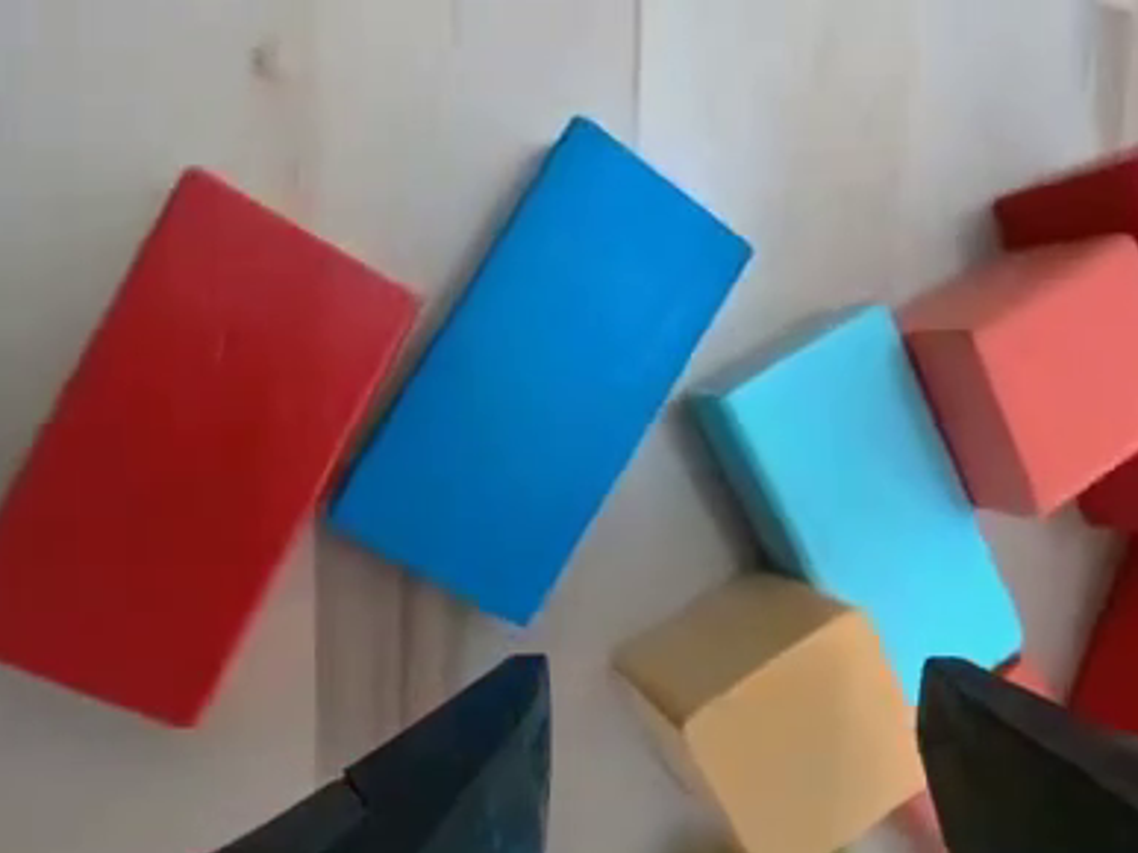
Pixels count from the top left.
(1) Using top-left origin pixel coordinates, which of the small orange block at 1039,342 or the tan block at 766,680 has the maximum vertical coordinate?
Solution: the tan block
(2) Suppose the image is rotated so its right edge becomes the top edge. Would the tan block at 766,680 be above or below the small orange block at 1039,342?
Solution: below
(3) Is the pixel column number of the tan block at 766,680 lower than that of the image's centre column?
Solution: no
(4) With pixel x increasing to the right, is the image centre's x minus the small orange block at 1039,342's x-coordinate negative or positive?
Solution: negative
